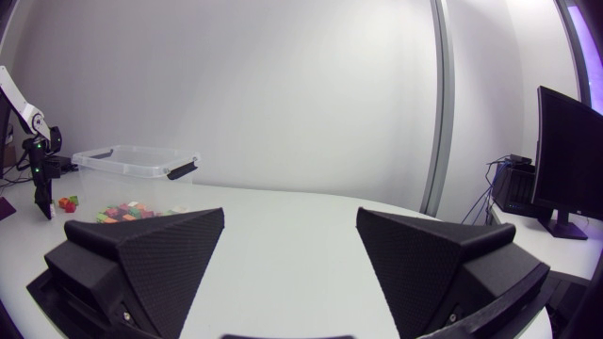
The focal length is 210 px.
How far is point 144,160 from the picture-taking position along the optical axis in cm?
45.0

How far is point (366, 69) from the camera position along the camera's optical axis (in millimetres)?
767

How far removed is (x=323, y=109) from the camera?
0.785 meters

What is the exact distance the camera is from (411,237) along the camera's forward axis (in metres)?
0.061

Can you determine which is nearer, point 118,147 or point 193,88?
point 118,147

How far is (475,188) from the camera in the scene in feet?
3.018

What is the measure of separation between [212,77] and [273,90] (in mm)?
241

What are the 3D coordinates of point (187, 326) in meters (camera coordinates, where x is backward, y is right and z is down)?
(-0.188, -0.137, 0.218)

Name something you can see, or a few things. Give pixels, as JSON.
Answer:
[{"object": "container", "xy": [132, 162]}]

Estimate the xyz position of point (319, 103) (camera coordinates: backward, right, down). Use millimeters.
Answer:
(-779, 101, -208)

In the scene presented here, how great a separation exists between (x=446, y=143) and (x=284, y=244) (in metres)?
0.592

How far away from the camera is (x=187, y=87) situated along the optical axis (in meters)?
0.725

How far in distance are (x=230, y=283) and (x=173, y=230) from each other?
29.9 centimetres

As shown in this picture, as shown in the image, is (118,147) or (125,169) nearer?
(125,169)

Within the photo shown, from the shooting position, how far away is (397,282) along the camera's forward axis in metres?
0.064

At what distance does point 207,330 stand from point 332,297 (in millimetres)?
192

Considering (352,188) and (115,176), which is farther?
(352,188)

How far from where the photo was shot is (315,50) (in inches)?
29.17
